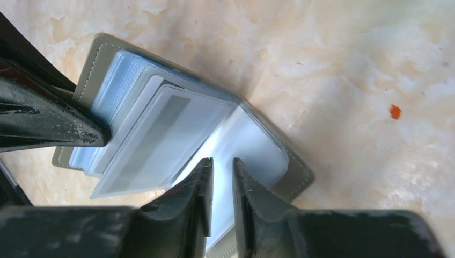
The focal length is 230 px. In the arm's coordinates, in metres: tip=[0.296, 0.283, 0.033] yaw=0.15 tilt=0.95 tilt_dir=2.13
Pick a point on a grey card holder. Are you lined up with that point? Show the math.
Grey card holder: at (291, 184)
Going straight down, the gripper lands at: (230, 160)
Gap right in the image ≈ 0.040 m
Gap up in the image ≈ -0.013 m
Image right, in the arm's axes = (cos(yaw), sin(yaw)) = (cos(0.15), sin(0.15)) = (0.989, 0.149)
Image up, in the arm's axes = (-sin(yaw), cos(yaw)) = (-0.149, 0.989)
Move = gap right · image right + gap up · image up = 0.040 · (0.989, 0.149) + (-0.013) · (-0.149, 0.989) = (0.041, -0.007) m
New position = tip + move = (0.296, 0.283) + (0.041, -0.007) = (0.337, 0.276) m
Distance to move = √(0.041² + (-0.007)²) = 0.042 m
Lined up (within 0.02 m)? 0.042 ≥ 0.02, so no
